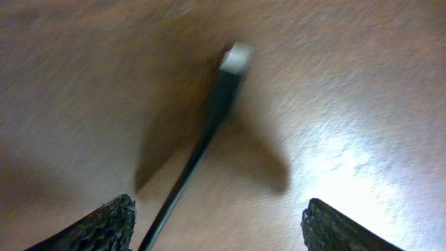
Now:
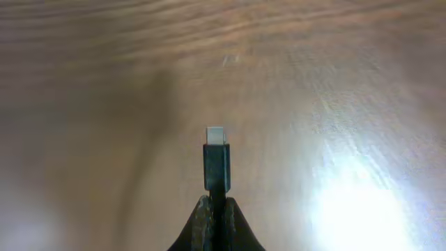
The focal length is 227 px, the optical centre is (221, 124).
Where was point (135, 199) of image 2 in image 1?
[75, 200]
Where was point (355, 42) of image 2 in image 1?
out of view
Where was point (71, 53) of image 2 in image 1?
out of view
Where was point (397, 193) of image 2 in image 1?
[414, 169]
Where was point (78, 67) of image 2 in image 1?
out of view
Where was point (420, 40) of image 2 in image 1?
out of view
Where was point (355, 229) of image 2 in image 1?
[362, 215]
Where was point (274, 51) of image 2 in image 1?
out of view
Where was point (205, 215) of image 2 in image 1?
on the gripper
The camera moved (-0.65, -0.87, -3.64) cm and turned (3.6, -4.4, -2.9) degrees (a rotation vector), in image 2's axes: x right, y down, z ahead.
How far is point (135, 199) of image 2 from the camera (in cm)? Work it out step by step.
Match in image 1: (75, 200)
Lens distortion: small
Without the rotation = (75, 200) rotated by (-3.6, 4.4, 2.9) degrees = (92, 205)
Parallax in x = 92 - 135 = -43 px
Pixels from centre = 92 - 221 = -129 px
Depth = (focal length × move right - pixels from centre × move ahead) / parallax = (227 × (-0.65) - (-129) × (-3.64)) / (-43) = (-147.55 - 469.56) / (-43) = -617.11 / (-43) = 14.4 cm
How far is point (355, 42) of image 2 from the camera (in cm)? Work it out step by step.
Match in image 1: out of view, so can't triangulate
Estimated depth ≈ 11.5 cm
